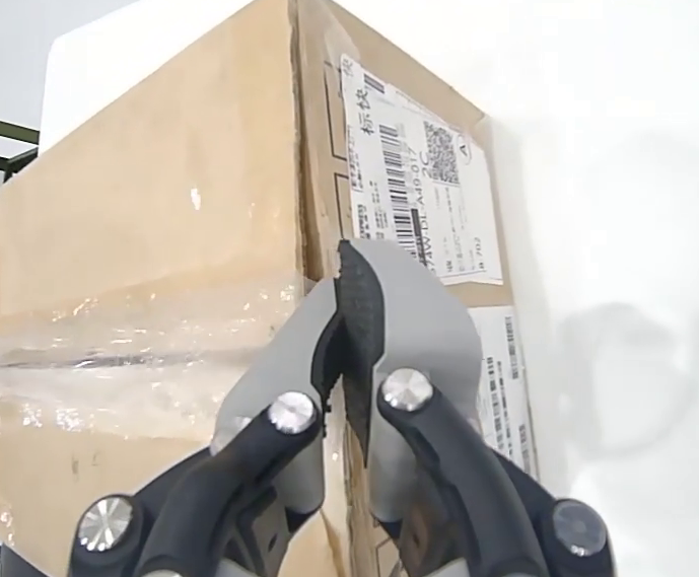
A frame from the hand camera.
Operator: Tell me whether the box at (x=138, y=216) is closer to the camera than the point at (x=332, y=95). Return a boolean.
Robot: False
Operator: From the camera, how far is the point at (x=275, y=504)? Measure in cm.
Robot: 8.2
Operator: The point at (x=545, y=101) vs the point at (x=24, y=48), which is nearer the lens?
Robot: point at (x=545, y=101)
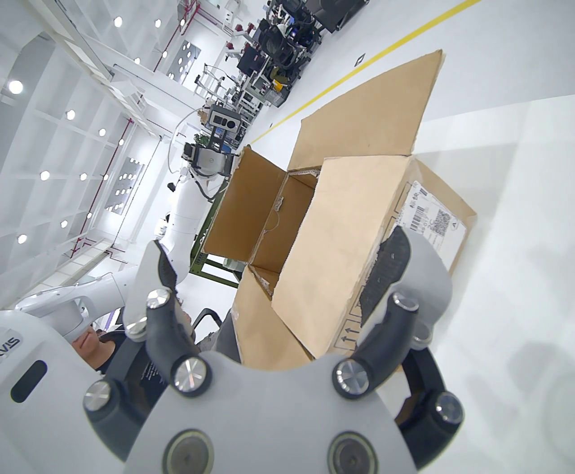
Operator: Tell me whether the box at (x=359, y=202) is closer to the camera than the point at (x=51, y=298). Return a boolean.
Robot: True
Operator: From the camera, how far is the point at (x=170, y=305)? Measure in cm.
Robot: 7.7
